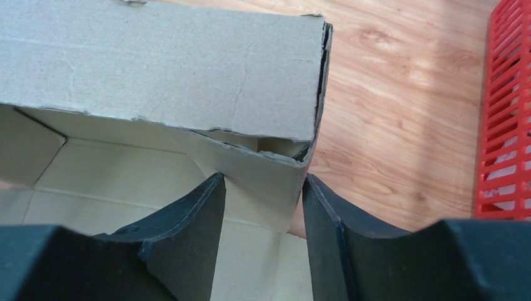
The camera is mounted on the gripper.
**Question:** Tool tip moves 5.4 inches along its heading. Still short of the red basket seen at column 504, row 168 afterwards?
**Answer:** No

**Question:** what sideways move puts the gripper in line with the red basket seen at column 504, row 168? No need to be exact.
**Answer:** Maybe 9 inches right.

